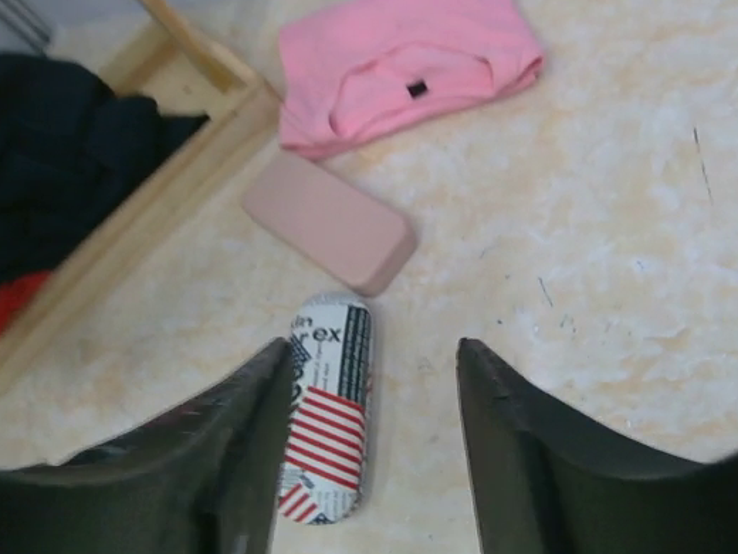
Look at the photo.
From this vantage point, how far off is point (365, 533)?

37 cm

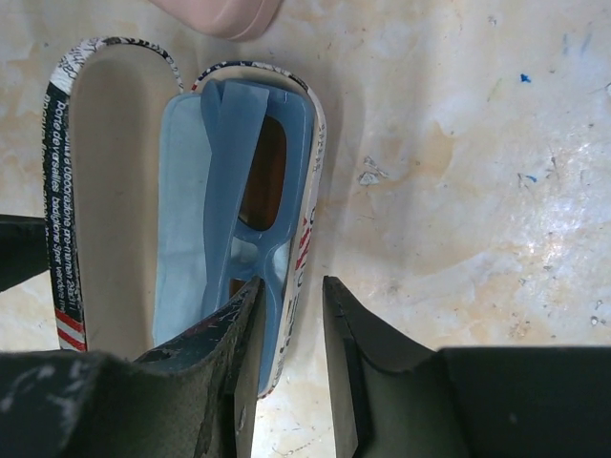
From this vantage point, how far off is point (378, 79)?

14 cm

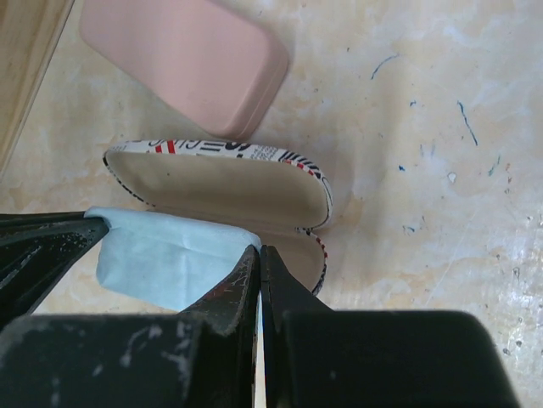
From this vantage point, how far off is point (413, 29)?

18 cm

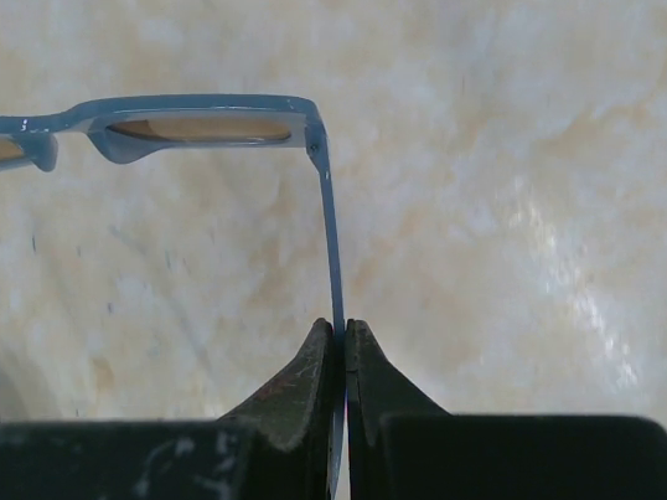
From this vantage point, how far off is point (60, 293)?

28 cm

